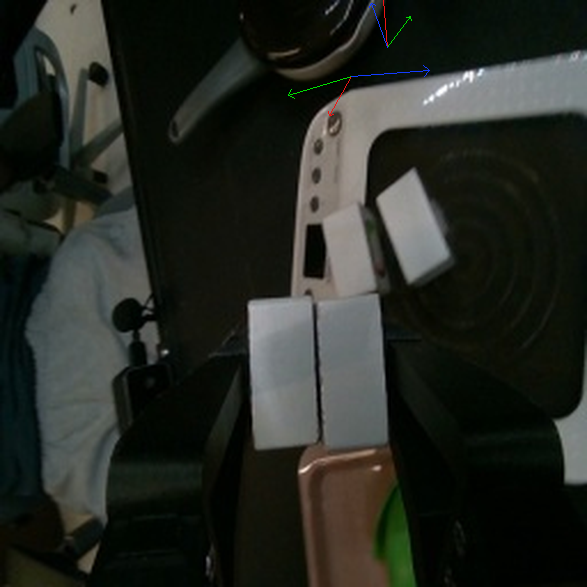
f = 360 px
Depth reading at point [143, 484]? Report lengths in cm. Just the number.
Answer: 7.0
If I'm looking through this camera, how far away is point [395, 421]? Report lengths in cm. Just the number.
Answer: 11.8
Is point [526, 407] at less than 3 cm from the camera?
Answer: No
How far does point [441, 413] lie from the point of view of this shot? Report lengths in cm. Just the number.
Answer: 8.2
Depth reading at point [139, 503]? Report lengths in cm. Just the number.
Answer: 7.0
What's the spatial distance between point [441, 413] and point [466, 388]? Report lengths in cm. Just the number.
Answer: 1.0
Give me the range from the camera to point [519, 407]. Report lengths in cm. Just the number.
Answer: 7.8
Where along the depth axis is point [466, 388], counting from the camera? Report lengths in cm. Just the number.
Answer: 8.6
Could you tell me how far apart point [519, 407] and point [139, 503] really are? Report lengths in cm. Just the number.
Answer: 8.1
